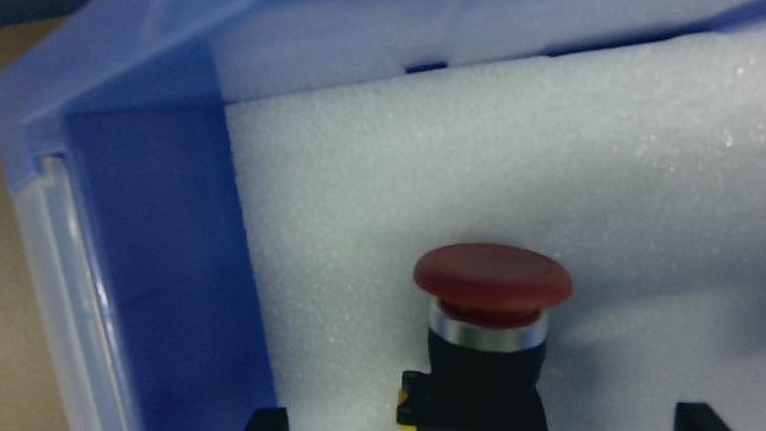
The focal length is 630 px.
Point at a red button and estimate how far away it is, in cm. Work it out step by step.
Location: (488, 285)
Endpoints: (420, 285), (571, 285)
Span in pixels = 571 - 420 = 151 px
True span ≈ 3.5 cm
Depth = focal length × true span / span in pixels = 630 × 3.5 / 151 = 14.6 cm
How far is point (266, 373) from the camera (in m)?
0.181
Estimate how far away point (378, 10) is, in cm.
7.3
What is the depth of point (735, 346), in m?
0.177
